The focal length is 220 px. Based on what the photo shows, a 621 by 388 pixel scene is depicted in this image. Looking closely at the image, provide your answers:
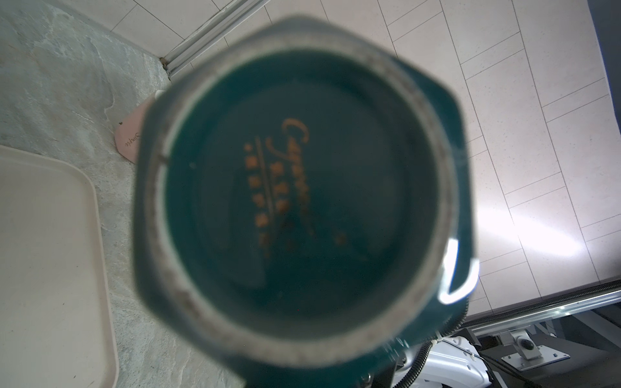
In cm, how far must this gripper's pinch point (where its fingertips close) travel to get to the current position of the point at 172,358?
32.4

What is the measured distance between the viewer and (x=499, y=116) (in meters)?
0.55

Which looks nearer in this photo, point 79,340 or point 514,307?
point 79,340

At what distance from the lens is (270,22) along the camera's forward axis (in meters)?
0.58

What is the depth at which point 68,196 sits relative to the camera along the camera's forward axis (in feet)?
0.89

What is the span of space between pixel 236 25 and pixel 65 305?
665mm

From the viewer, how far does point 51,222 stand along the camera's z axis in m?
0.25

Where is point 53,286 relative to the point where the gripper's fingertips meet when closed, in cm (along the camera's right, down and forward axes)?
(-25.9, 2.7, 13.3)

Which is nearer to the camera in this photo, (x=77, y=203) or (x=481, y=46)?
(x=77, y=203)

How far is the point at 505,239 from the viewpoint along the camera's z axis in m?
0.60

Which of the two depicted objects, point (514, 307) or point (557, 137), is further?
point (514, 307)

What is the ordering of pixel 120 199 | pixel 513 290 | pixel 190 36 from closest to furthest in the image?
pixel 120 199 → pixel 190 36 → pixel 513 290

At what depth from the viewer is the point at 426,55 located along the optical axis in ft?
1.78

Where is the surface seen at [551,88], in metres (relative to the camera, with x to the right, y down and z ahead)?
(0.599, -0.264, 0.517)

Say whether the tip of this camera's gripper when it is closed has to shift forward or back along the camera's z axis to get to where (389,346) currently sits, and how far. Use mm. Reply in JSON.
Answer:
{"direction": "back", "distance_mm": 27}

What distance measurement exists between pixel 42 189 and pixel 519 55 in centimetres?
91.4

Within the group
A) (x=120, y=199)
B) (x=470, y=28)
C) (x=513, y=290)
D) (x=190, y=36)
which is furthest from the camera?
(x=513, y=290)

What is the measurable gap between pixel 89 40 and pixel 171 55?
23.9 cm

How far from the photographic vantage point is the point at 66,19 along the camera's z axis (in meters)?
0.37

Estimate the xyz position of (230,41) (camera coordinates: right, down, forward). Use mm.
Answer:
(-192, -428, 602)

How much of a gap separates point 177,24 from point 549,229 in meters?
1.09

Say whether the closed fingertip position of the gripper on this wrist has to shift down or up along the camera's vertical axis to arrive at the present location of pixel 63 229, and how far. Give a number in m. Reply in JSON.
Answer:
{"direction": "up", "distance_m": 0.027}

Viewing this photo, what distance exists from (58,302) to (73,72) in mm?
336

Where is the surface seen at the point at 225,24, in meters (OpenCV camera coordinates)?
(-0.198, -0.456, 0.579)

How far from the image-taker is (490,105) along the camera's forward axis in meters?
0.54

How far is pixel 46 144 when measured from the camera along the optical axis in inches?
10.81

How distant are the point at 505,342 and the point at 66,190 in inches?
40.65
